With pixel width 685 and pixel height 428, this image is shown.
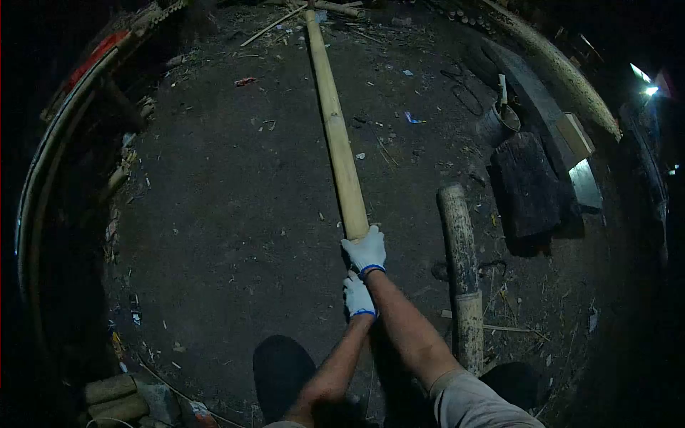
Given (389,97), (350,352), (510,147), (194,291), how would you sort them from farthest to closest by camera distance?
1. (389,97)
2. (510,147)
3. (194,291)
4. (350,352)

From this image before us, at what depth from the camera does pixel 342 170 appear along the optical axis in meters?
0.648

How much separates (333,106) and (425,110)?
47.3 cm

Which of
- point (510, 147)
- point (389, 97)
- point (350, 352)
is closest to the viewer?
point (350, 352)

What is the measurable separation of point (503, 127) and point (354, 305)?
0.953 meters

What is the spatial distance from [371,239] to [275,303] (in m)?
0.342

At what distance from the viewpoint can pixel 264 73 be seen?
2.689 feet

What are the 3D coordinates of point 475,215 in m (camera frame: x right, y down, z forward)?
(0.505, -0.023, 0.767)

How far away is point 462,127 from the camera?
0.891 meters

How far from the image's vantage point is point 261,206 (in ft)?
2.185

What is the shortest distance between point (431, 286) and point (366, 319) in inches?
12.05

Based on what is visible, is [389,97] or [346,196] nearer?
[346,196]

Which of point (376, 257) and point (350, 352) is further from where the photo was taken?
point (376, 257)

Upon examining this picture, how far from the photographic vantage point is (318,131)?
0.758 m

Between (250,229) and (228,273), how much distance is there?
15.8 centimetres

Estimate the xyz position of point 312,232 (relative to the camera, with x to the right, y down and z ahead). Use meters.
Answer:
(-0.111, 0.035, 0.670)

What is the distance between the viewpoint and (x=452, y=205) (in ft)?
2.178

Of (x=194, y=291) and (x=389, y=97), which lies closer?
(x=194, y=291)

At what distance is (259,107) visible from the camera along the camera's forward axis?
75.3 centimetres

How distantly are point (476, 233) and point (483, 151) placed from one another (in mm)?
420

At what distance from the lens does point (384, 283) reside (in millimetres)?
463

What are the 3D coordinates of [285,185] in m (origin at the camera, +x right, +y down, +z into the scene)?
(-0.204, -0.115, 0.690)

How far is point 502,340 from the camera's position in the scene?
0.632 metres
